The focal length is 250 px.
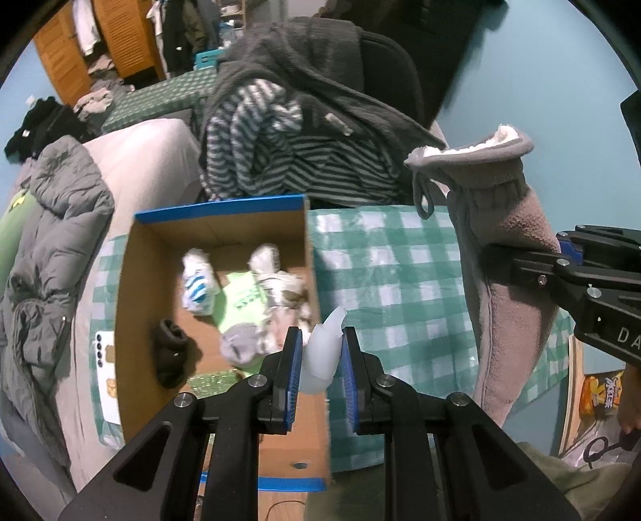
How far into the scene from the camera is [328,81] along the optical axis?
35.3 centimetres

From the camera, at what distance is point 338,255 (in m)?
0.358

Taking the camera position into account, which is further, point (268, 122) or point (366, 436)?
point (268, 122)

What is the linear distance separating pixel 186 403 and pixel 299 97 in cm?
47.3

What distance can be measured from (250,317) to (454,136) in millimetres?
1024

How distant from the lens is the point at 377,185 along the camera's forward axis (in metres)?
0.564

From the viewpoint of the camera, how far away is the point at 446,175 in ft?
0.319

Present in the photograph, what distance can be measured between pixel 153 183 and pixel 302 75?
28.00 inches

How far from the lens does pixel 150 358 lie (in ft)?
0.834

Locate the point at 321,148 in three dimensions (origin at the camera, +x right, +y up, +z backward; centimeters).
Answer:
(0.5, 26.7, -49.3)

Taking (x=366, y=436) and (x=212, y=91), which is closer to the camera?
(x=366, y=436)

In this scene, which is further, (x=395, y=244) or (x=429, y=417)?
(x=395, y=244)

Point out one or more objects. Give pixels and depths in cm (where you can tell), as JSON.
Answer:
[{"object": "mitten", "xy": [497, 324], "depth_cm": 10.1}, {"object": "wooden wardrobe", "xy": [59, 47]}, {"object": "striped grey garment", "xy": [288, 132]}, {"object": "snack bag", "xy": [601, 392]}]

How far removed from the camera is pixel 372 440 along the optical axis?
273mm

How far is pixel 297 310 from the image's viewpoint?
28.9 cm

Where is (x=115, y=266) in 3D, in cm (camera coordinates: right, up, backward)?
(-36.6, 0.6, -32.8)

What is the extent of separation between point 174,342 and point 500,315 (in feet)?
1.057

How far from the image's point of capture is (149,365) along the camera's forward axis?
0.250 m
